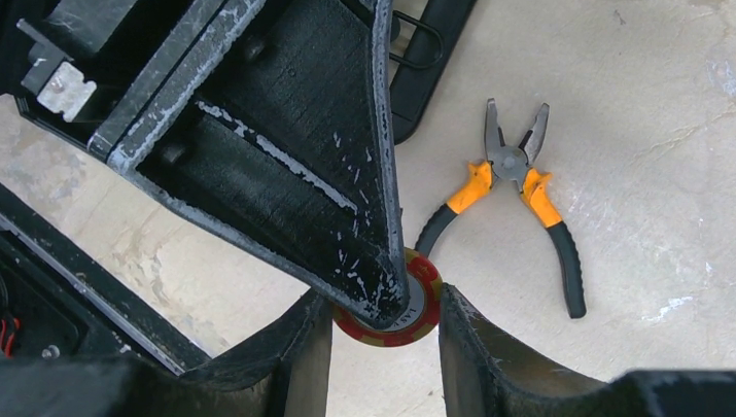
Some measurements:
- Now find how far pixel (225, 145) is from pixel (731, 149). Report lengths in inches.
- About 10.8 in
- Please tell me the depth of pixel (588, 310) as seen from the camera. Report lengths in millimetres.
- About 271 mm
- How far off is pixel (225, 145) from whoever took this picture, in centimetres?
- About 10.9 cm
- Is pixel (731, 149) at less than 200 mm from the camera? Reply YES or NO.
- NO
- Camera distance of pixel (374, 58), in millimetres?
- About 101 mm
